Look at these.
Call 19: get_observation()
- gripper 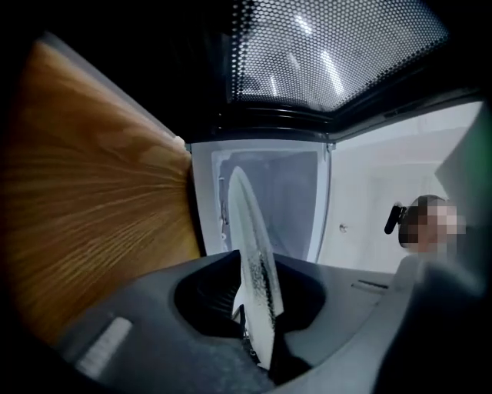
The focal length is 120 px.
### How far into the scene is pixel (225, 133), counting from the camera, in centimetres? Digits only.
12.3

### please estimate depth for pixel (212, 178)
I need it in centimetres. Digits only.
16.1

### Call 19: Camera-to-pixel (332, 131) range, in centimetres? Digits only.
12.9

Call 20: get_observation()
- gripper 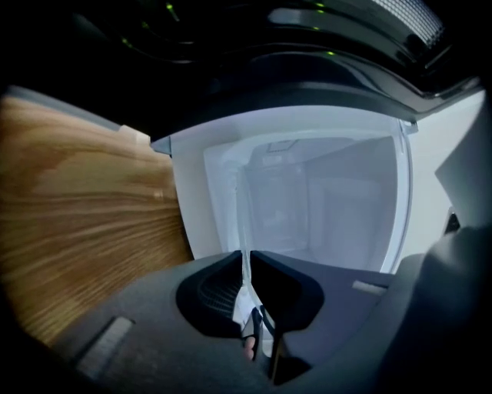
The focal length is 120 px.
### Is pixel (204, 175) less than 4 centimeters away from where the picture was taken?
No.

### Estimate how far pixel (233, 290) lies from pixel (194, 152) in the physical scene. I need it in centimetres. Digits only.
12.2

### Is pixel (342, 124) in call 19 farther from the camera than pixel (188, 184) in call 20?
Yes.

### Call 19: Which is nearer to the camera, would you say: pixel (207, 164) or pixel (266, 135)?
pixel (266, 135)

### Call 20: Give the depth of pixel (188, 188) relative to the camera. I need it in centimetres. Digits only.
7.8

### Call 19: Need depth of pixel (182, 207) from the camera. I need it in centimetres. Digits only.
16.9

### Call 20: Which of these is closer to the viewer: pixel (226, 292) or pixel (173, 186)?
pixel (226, 292)

